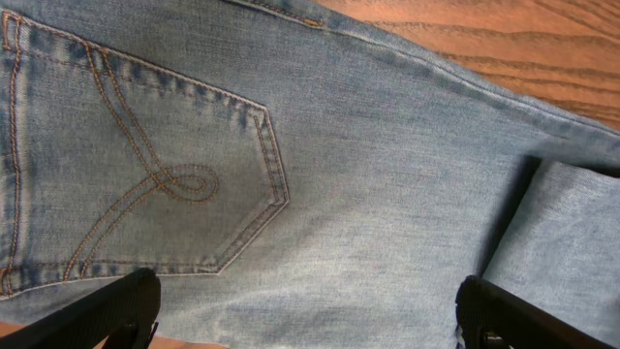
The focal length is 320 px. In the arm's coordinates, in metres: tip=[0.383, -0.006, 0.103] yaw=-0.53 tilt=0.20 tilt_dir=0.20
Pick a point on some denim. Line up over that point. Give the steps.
Denim: at (255, 150)
Where the gripper would land: (284, 172)
Error right in the picture ~ -0.017 m
Error up in the picture ~ 0.015 m
Picture right, in the arm's axes = (cos(yaw), sin(yaw)) = (cos(-0.53), sin(-0.53)) = (0.863, -0.506)
Picture up, in the arm's axes = (-sin(yaw), cos(yaw)) = (0.506, 0.863)
Move = error right * picture right + error up * picture up = -0.017 * (0.863, -0.506) + 0.015 * (0.506, 0.863) = (-0.007, 0.022) m
Goal = tip + move = (0.383, -0.006) + (-0.007, 0.022) = (0.376, 0.016) m
Distance to move = sqrt((-0.007)**2 + 0.022**2) = 0.023 m
Already lined up (within 0.02 m)? 0.023 >= 0.02, so no
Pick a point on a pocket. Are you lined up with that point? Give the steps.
Pocket: at (145, 182)
Where the gripper would land: (284, 172)
Error right in the picture ~ -0.084 m
Error up in the picture ~ -0.004 m
Picture right, in the arm's axes = (cos(yaw), sin(yaw)) = (cos(-0.53), sin(-0.53)) = (0.863, -0.506)
Picture up, in the arm's axes = (-sin(yaw), cos(yaw)) = (0.506, 0.863)
Move = error right * picture right + error up * picture up = -0.084 * (0.863, -0.506) + (-0.004) * (0.506, 0.863) = (-0.075, 0.039) m
Goal = tip + move = (0.383, -0.006) + (-0.075, 0.039) = (0.308, 0.033) m
Distance to move = sqrt((-0.075)**2 + 0.039**2) = 0.085 m
Lined up (within 0.02 m)? 0.085 >= 0.02, so no
